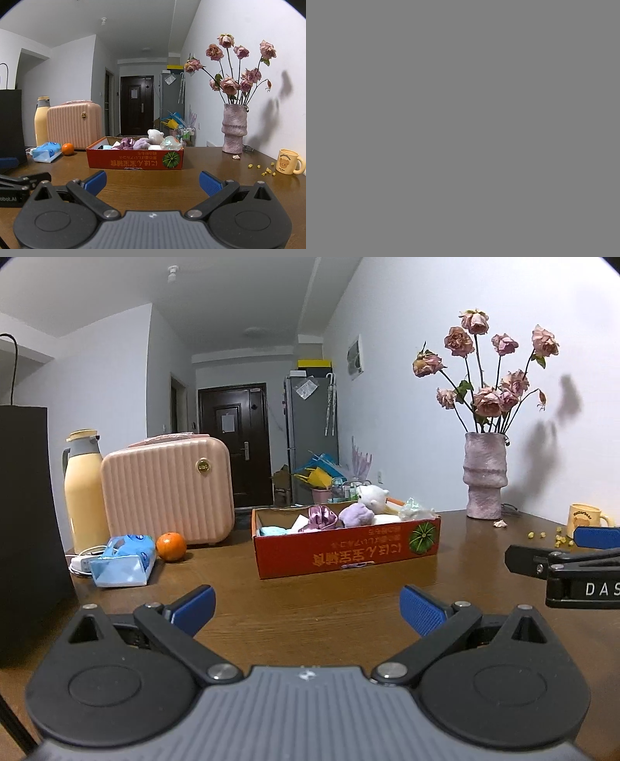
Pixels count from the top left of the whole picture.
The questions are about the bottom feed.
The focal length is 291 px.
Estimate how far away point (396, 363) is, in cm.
156.0
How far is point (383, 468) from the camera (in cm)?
202.6
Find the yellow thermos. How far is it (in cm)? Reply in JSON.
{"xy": [83, 490], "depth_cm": 54.0}
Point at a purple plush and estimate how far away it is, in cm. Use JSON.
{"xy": [356, 514], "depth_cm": 50.7}
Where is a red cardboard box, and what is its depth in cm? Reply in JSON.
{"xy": [345, 555], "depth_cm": 46.3}
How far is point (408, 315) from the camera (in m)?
1.273
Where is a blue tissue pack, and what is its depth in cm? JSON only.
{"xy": [122, 561], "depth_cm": 40.4}
